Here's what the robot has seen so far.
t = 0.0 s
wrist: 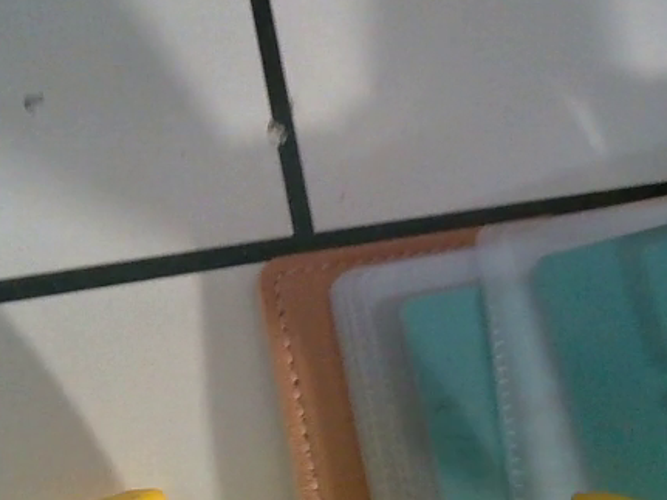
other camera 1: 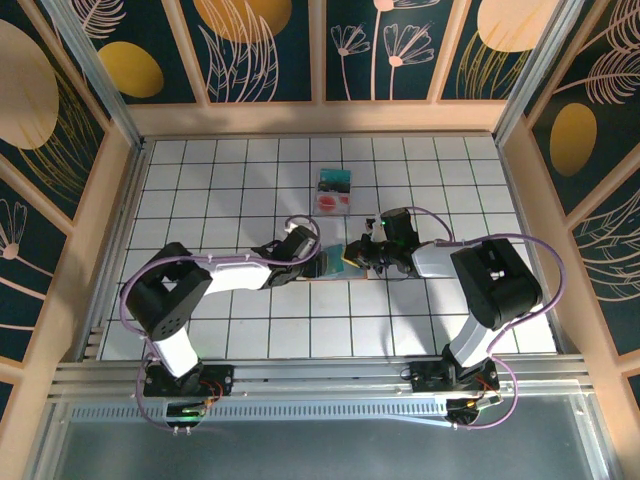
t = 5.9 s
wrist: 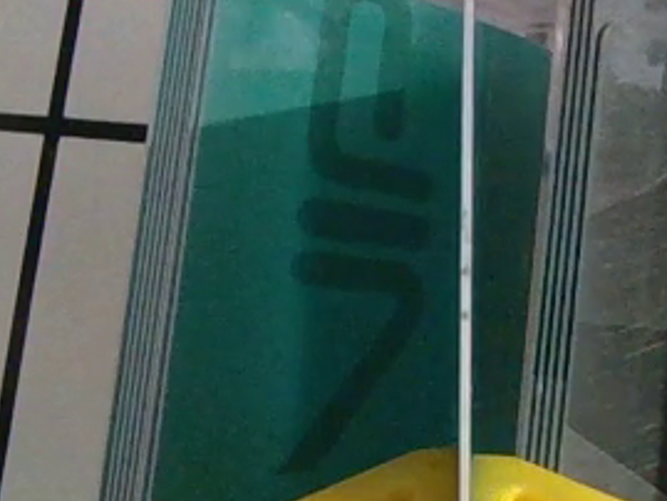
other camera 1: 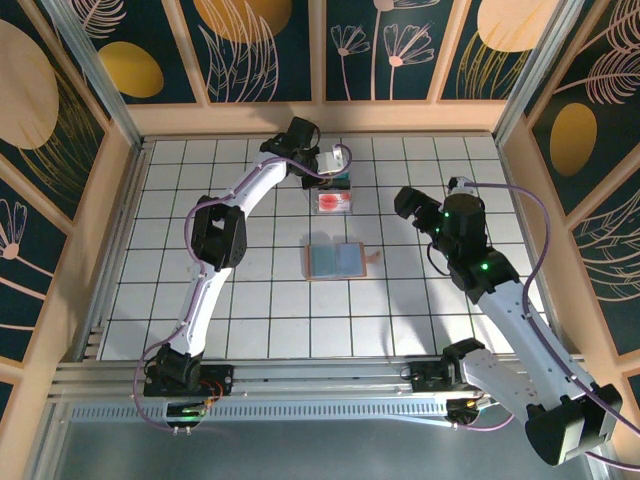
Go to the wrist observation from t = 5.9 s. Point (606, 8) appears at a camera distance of 10.2 centimetres.
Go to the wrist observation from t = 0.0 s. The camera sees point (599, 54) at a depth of 13.0 centimetres.
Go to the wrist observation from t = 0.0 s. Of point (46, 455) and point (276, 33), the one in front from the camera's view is point (46, 455).
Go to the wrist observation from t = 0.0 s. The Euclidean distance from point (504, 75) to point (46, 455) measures 10.9 centimetres.
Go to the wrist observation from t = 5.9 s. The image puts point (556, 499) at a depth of 8.2 centimetres.
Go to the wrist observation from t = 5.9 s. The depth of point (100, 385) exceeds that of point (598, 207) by 9.9 centimetres.
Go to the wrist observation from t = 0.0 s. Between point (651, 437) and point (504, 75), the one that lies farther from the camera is point (504, 75).
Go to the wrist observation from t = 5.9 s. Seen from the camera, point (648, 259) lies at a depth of 9.9 centimetres.
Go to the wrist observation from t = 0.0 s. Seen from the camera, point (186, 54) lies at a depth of 11.4 centimetres.
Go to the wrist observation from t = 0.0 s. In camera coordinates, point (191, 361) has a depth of 10.3 centimetres.
